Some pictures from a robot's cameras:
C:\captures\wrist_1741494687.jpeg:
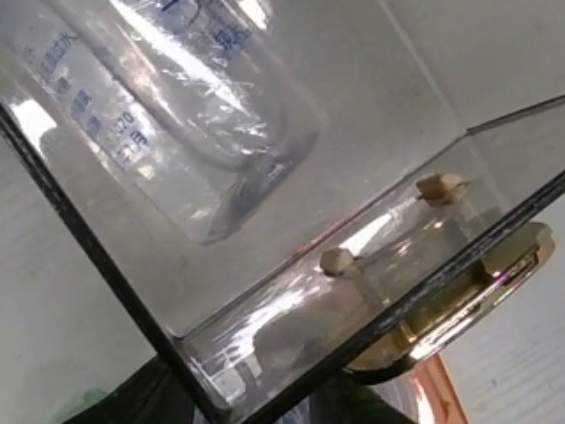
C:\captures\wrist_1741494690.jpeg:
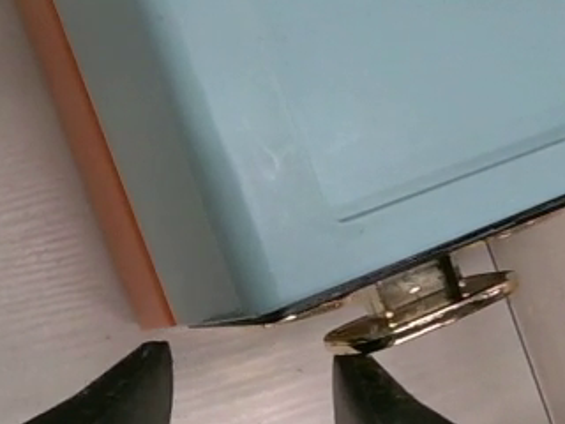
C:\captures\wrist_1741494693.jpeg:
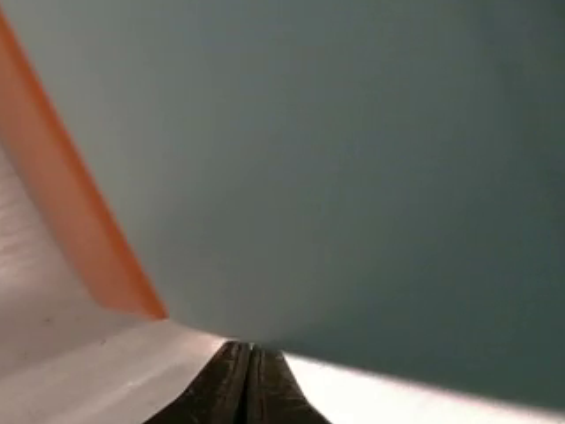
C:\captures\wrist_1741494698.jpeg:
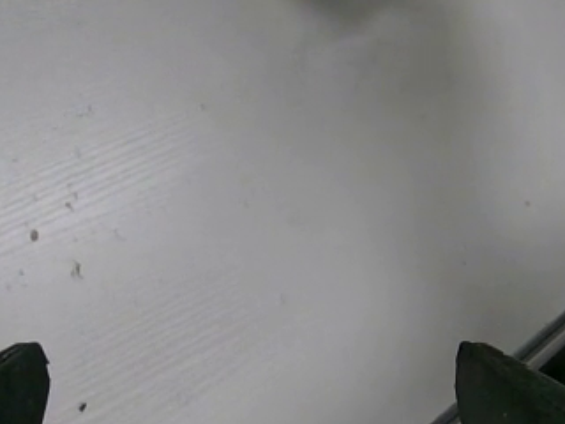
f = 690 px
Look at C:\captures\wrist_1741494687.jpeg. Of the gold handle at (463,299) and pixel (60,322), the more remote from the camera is pixel (60,322).
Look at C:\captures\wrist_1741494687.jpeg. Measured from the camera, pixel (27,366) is 19.7 cm away.
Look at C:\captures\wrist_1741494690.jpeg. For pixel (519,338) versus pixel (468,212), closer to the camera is pixel (468,212).
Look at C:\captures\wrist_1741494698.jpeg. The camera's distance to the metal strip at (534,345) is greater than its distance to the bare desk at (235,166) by 8.1 cm.
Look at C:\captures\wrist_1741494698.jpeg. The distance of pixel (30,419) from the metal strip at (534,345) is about 43.2 cm.
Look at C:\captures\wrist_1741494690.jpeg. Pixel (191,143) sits 9.5 cm from the camera.
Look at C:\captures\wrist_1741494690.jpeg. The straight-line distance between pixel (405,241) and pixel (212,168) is 3.0 cm.
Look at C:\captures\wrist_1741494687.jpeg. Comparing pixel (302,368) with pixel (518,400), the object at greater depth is pixel (518,400).
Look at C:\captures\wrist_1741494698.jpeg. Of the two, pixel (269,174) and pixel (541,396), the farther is pixel (269,174).
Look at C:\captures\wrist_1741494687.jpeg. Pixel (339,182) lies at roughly 22.3 cm from the camera.
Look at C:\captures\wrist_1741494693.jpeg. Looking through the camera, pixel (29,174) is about 14.7 cm away.
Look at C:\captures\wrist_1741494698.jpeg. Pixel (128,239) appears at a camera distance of 37.0 cm.
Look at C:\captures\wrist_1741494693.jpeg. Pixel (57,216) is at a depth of 14.6 cm.
